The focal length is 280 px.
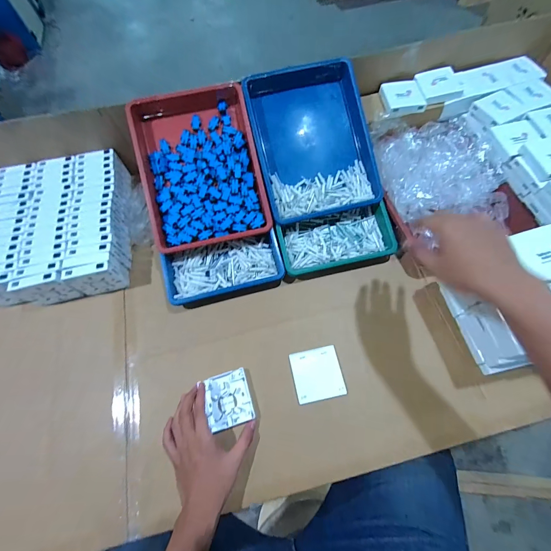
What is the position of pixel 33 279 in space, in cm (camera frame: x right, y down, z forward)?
(-45.7, 0.8, 53.8)

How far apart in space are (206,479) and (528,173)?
0.79 m

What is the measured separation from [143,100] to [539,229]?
29.70 inches

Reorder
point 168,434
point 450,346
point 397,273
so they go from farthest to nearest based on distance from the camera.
1. point 397,273
2. point 450,346
3. point 168,434

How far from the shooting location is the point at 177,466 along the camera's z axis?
0.45 meters

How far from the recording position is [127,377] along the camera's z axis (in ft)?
1.77

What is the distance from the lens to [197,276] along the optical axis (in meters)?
0.59

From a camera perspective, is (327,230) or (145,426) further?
(327,230)

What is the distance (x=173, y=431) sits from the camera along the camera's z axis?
1.544 ft

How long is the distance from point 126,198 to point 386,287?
0.62 metres

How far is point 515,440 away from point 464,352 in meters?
0.86

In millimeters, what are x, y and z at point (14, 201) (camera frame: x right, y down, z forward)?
(-551, -157, 600)

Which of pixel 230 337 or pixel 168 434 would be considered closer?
pixel 168 434

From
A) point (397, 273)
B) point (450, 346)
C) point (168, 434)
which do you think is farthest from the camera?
point (397, 273)

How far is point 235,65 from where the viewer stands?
2.23 m

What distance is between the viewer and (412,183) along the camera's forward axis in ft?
1.95

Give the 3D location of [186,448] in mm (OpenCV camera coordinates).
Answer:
(-138, 268, 443)

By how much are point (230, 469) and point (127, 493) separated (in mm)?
180

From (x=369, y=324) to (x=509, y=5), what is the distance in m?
1.55

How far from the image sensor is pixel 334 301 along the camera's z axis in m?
0.58

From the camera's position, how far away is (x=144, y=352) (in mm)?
560

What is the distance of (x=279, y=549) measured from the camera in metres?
0.41
